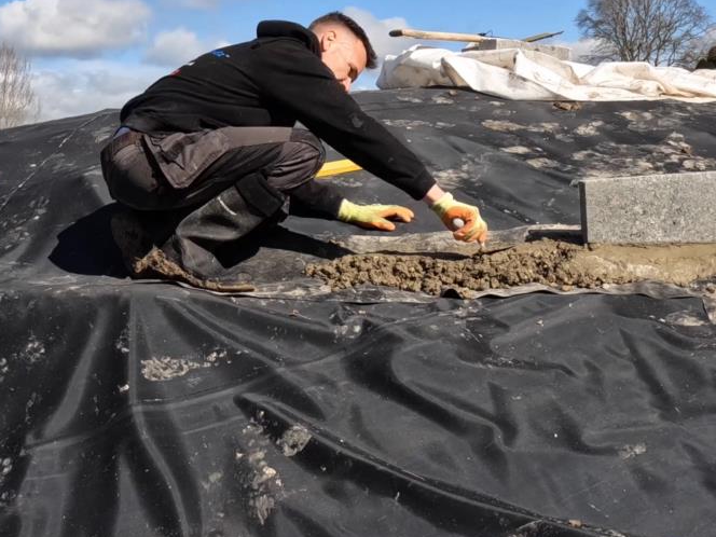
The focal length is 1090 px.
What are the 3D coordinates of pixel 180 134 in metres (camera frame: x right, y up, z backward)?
(-0.54, 0.41, -3.32)

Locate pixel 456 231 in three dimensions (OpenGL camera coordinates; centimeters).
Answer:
(31, 12, -339)

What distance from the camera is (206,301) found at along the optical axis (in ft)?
9.99

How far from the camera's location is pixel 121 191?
10.8ft

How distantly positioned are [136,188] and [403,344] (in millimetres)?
968

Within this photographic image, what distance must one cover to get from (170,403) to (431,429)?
0.66m

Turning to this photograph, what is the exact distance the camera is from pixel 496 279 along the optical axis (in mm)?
3246

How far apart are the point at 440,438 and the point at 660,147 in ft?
10.3

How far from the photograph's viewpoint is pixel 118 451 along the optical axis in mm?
2667

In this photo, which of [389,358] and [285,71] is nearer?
[389,358]

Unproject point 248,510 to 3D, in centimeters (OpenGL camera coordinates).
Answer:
(-25, -55, -254)

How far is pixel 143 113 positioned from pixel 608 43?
2539 centimetres

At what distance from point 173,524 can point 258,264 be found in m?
1.16

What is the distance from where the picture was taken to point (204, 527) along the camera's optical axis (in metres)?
2.50

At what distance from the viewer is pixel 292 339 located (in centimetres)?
293

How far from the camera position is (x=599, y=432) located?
2.71 meters

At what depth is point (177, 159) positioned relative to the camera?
3.23 m

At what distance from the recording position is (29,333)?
9.96 feet

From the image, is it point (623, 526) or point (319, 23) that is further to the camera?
point (319, 23)

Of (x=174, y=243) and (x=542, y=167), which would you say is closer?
(x=174, y=243)

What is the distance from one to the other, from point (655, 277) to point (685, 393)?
0.59m

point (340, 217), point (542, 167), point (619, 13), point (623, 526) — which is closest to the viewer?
point (623, 526)

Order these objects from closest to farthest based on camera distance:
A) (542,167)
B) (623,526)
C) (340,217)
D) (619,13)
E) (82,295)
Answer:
1. (623,526)
2. (82,295)
3. (340,217)
4. (542,167)
5. (619,13)
